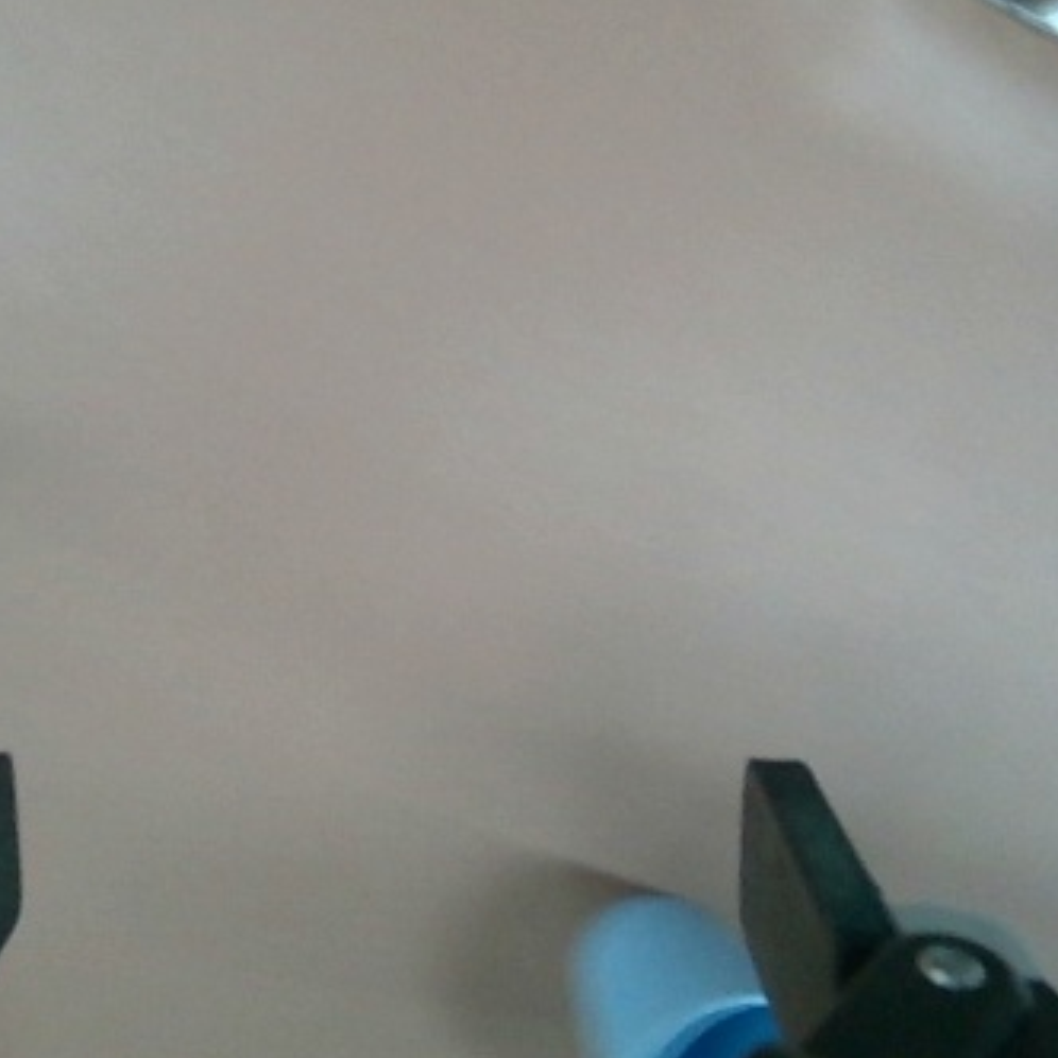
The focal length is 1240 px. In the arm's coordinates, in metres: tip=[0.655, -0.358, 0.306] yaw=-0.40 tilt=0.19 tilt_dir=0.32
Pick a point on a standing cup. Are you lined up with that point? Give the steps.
Standing cup: at (654, 1018)
Going straight down, the gripper lands at: (318, 563)
Error right in the picture: about 0.103 m
Error up in the picture: about -0.140 m
Picture right, in the arm's axes = (cos(yaw), sin(yaw)) = (cos(-0.40), sin(-0.40)) = (0.921, -0.389)
Picture up, in the arm's axes = (-sin(yaw), cos(yaw)) = (0.389, 0.921)
Move = error right * picture right + error up * picture up = 0.103 * (0.921, -0.389) + (-0.140) * (0.389, 0.921) = (0.040, -0.169) m
New position = tip + move = (0.655, -0.358) + (0.040, -0.169) = (0.695, -0.527) m
Length of the move = sqrt(0.040^2 + (-0.169)^2) = 0.174 m
Lined up (within 0.02 m)? 0.174 >= 0.02, so no
